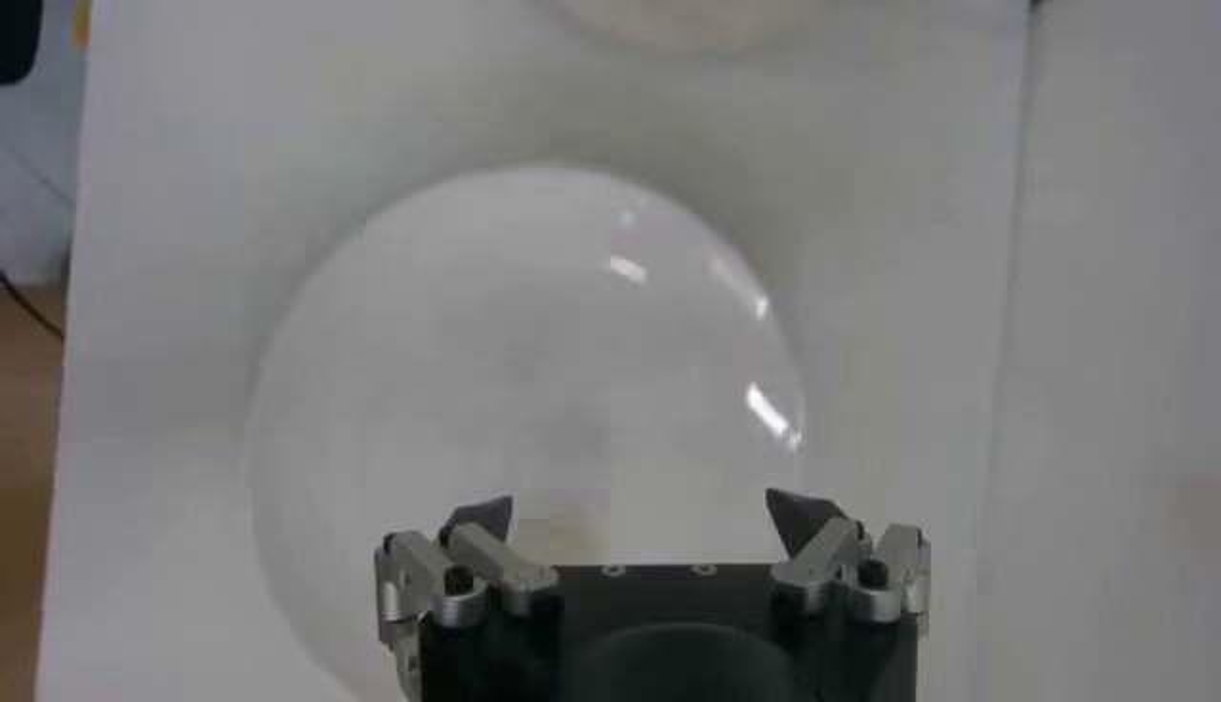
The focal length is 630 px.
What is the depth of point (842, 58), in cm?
42.6
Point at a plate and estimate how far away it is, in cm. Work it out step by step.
Position in the image: (533, 361)
Endpoints: (252, 497), (774, 313)
Apparent span = √((774 − 252)² + (497 − 313)²) = 553 px
Physical span ≈ 30.0 cm
Distance from the camera = focal length × physical span ÷ apparent span = 630 × 30.0 ÷ 553 = 34.2 cm
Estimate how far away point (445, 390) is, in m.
0.34
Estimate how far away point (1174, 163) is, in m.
0.39
